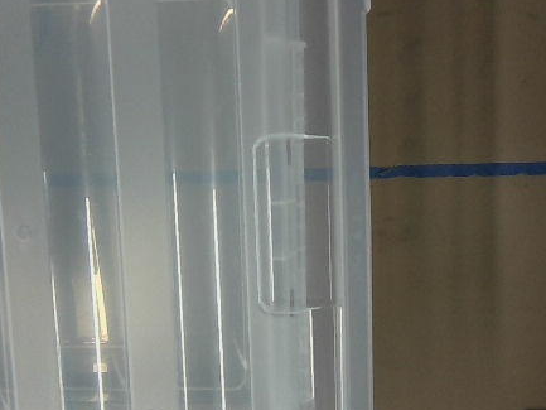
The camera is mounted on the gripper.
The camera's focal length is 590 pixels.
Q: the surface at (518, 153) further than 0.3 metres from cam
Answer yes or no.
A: yes
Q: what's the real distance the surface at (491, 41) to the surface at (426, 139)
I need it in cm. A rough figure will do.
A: 9
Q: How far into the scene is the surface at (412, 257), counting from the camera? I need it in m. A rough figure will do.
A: 0.46
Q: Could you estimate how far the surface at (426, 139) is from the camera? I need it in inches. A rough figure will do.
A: 18
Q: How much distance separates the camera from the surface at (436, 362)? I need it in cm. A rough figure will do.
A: 46
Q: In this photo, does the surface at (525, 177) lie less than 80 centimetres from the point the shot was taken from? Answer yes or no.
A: yes
